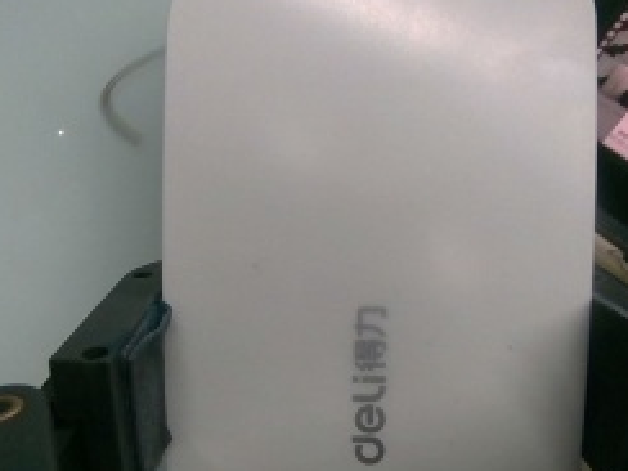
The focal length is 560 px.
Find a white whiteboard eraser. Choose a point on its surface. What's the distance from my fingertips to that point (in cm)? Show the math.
Where the fingertips would meet: pixel (359, 312), depth ≈ 11.2 cm
White whiteboard eraser: pixel (377, 268), depth ≈ 8.4 cm
Forward = object depth - fingertip depth = 8.4 - 11.2 = -2.8 cm
Right of the fingertips ≈ 0.0 cm
Down from the fingertips ≈ -0.8 cm
Total distance = √(forward² + right² + down²) = √((-2.8)² + 0.0² + (-0.8)²) = 2.9 cm
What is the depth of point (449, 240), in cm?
8.3
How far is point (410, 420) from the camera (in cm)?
8.5
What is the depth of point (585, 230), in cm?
8.3
